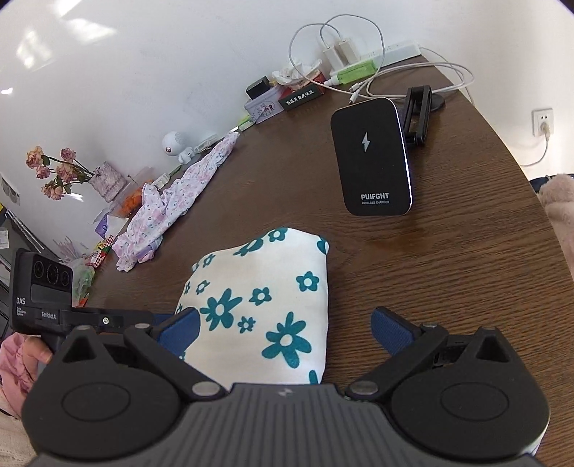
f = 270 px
which is nearer, point (105, 134) or point (197, 273)
[1] point (197, 273)
[2] point (105, 134)
1
Can you tell how much farther the camera is from point (436, 159) than from point (225, 360)?
[1] 9.4 centimetres
[2] 15.6 centimetres
1
Tell me the distance from the viewpoint to point (402, 106).
[1] 58.1 centimetres
[2] 34.1 centimetres
[3] 99.1 centimetres
2
If you stretched a string from point (184, 204) straight to point (402, 106), how long would it be?
[1] 27.6 centimetres
[2] 44.2 centimetres
2
Guess how far point (263, 301) is from the lens.
[1] 132.3 centimetres
[2] 15.7 centimetres
[3] 31.9 centimetres
[4] 65.0 centimetres
2
Give me the depth of point (184, 204).
[1] 53.0 centimetres
[2] 15.2 centimetres
[3] 23.1 centimetres
[4] 34.9 centimetres
1
Let me check the distance from point (197, 273) to point (105, 134).
[1] 49.7 centimetres
[2] 505.9 centimetres
[3] 233.4 centimetres
[4] 107.7 centimetres
4
Give an estimate of the distance between point (225, 360) and point (263, 301).
[1] 2.5 centimetres
[2] 4.2 centimetres
[3] 1.5 centimetres
2
